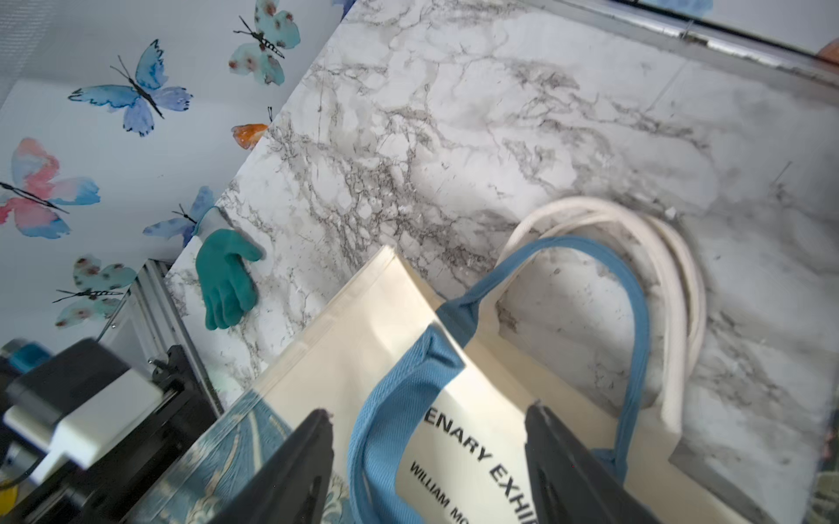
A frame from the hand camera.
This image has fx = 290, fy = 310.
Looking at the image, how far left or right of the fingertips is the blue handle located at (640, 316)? 8.0 inches right
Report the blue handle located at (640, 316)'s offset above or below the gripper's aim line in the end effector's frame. 3.1 inches down
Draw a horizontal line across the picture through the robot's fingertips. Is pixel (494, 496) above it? no
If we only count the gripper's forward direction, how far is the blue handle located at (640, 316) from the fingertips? 6.4 inches
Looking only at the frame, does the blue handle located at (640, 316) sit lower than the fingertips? no
